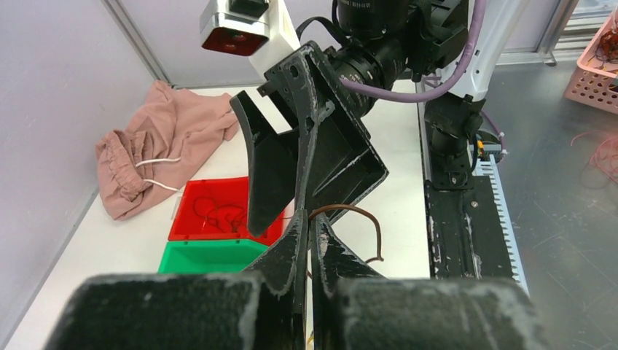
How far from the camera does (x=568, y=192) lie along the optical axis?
0.531 meters

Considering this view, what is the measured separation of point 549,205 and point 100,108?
954mm

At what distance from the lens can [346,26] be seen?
249 mm

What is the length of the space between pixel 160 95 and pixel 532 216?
0.855m

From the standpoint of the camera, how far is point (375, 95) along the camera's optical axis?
0.248 meters

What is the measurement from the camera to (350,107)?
7.93 inches

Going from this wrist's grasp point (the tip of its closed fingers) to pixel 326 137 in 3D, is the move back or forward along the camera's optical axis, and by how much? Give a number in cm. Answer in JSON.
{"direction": "forward", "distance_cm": 5.7}

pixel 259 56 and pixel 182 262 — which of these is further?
pixel 182 262

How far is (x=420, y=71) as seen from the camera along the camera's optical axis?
295 mm

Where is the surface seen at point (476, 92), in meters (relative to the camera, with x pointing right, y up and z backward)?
(0.245, 0.126, -0.472)

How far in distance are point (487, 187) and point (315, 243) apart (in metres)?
0.551

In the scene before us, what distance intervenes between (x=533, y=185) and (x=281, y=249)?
601mm

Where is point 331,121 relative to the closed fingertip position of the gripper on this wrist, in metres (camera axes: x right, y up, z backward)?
(0.014, 0.055, -0.059)

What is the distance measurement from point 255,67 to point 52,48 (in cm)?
64.3

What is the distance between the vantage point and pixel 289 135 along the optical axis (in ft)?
0.898

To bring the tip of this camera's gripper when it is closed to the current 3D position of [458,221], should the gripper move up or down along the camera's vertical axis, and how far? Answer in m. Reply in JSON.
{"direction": "down", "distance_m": 0.058}

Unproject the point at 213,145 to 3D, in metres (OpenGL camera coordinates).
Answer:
(-0.227, 0.069, -0.713)

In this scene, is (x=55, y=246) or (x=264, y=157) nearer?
(x=264, y=157)

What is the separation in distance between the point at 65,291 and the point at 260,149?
569 millimetres

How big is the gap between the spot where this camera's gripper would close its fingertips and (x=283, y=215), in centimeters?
42.7

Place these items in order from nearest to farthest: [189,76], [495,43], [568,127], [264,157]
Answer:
[264,157] < [495,43] < [568,127] < [189,76]

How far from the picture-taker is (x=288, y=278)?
0.236ft

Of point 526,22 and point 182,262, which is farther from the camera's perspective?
point 526,22

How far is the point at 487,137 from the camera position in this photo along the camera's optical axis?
624 mm

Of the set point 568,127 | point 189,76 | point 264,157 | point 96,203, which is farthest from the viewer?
point 189,76

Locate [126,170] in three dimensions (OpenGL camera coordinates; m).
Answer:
(-0.376, 0.012, -0.627)

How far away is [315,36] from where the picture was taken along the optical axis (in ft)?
2.581
